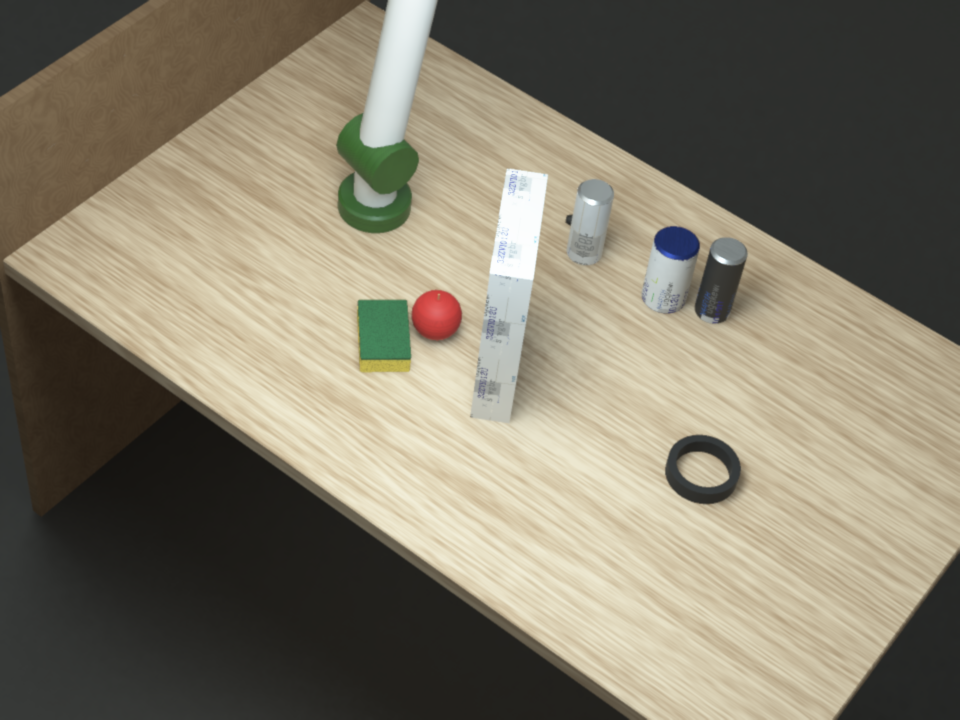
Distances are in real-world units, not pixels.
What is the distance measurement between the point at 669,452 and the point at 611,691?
0.366 meters

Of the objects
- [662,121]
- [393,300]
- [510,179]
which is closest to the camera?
[510,179]

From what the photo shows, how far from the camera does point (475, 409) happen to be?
2.432m

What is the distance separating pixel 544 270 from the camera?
8.651ft

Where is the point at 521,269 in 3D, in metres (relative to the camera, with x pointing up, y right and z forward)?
(0.113, 0.052, 2.232)

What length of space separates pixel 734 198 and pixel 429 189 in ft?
3.706

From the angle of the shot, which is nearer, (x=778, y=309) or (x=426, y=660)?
(x=778, y=309)

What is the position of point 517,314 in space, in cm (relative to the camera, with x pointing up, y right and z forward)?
(5.8, 4.8, 227.6)

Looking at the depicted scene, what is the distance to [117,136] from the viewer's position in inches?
103.28

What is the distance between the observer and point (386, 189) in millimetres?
2593

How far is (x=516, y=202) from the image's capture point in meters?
2.307

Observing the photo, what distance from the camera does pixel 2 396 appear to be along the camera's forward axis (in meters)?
3.187

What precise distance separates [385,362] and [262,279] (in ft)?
0.800

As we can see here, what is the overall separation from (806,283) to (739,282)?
0.546 ft

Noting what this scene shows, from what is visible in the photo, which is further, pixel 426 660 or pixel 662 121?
pixel 662 121

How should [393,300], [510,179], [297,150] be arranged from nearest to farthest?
1. [510,179]
2. [393,300]
3. [297,150]

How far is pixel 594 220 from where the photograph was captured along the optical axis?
2.572 meters

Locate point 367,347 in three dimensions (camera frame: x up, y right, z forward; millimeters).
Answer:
(17, -155, 2468)

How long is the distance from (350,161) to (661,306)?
0.496 metres

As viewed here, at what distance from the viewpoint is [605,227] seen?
2598mm

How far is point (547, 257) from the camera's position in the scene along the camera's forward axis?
104.50 inches

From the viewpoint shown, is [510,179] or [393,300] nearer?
[510,179]

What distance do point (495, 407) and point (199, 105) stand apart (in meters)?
0.723
